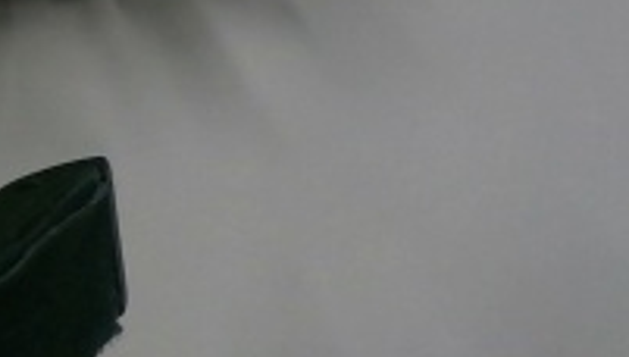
farther object (the point at 439,92 | the point at 477,320) ... The point at 439,92.
the point at 57,201 depth ... 3.0 in.
closer one (the point at 383,324, the point at 92,86) ... The point at 383,324.
estimated depth of the point at 170,211 ... 8.2 in.
